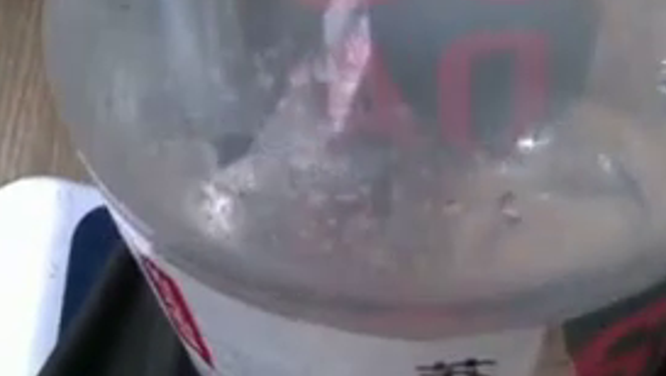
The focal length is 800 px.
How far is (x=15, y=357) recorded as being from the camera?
6.05 inches

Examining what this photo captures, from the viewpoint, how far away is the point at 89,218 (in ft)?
0.556

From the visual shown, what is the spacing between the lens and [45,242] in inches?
6.41

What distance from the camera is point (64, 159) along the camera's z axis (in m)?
0.231

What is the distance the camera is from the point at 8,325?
158mm

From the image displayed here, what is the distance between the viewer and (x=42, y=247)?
0.162 meters
